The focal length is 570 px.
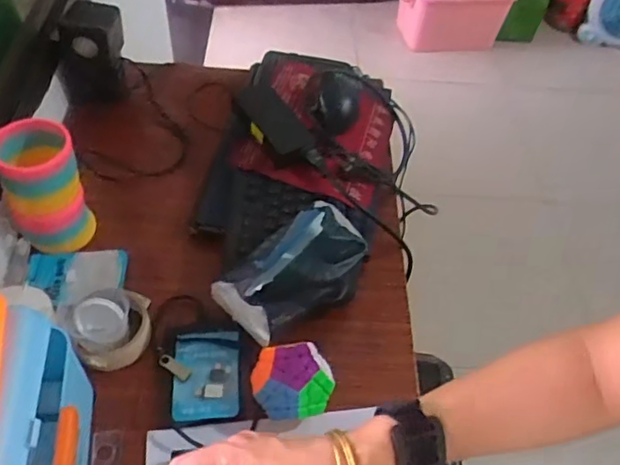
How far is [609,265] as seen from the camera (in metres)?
1.92

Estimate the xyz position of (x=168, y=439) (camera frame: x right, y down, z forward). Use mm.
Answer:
(-144, 211, 580)

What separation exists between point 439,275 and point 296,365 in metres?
1.38

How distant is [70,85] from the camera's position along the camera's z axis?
0.82 meters

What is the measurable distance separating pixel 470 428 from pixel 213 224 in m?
0.44

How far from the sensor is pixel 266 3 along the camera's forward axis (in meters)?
2.77

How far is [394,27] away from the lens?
108.43 inches

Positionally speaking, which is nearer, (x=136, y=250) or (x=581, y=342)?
(x=581, y=342)

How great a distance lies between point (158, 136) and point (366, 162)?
31.6 centimetres

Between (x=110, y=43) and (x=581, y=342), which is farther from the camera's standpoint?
(x=110, y=43)

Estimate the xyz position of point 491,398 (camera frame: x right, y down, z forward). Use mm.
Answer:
(125, 114, 391)

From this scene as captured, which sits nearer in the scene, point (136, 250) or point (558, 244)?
point (136, 250)

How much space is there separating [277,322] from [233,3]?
2.38m

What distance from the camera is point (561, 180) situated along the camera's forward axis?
7.107 ft

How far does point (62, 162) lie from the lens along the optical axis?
0.63 meters

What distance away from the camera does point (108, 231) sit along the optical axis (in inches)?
28.94

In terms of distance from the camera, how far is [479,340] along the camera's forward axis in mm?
1823

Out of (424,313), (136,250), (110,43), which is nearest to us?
(136,250)

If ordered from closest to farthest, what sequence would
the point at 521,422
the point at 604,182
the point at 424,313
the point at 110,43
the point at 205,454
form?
the point at 205,454
the point at 521,422
the point at 110,43
the point at 424,313
the point at 604,182

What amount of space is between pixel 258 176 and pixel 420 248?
123.1 centimetres

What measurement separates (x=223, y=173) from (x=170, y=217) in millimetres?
91

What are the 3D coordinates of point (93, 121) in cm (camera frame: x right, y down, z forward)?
(-32.1, -16.4, 84.4)

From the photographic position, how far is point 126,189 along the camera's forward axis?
0.79m
